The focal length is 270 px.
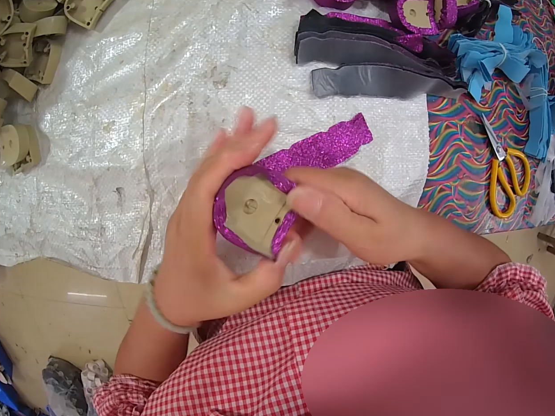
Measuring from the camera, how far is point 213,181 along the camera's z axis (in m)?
0.145

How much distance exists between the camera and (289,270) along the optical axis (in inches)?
10.71

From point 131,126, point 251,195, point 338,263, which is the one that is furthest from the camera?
point 338,263

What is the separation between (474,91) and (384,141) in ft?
0.521

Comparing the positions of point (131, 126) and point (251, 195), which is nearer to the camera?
point (251, 195)

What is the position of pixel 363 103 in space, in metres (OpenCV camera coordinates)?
(0.091, -0.112, 0.263)

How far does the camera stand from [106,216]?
0.267 metres

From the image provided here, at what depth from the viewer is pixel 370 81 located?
24.6 cm

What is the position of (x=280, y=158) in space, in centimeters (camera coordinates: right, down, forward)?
(0.3, -5.0, 26.8)

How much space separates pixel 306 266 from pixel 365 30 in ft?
0.825

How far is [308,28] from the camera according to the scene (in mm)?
216

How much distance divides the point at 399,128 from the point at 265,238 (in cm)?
20.2

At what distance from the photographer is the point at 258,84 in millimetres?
250

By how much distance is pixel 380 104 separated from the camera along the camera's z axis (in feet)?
0.868

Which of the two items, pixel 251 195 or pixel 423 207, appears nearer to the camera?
pixel 251 195

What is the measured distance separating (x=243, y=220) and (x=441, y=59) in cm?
27.2

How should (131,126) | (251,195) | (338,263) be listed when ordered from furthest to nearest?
(338,263) > (131,126) > (251,195)

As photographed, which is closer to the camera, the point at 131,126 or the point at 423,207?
the point at 131,126

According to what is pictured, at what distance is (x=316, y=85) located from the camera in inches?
9.86

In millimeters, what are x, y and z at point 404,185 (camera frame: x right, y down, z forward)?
(136, -25, 271)

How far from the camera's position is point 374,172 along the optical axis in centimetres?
27.1

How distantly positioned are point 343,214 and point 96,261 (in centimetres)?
27.8

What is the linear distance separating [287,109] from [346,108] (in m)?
0.063
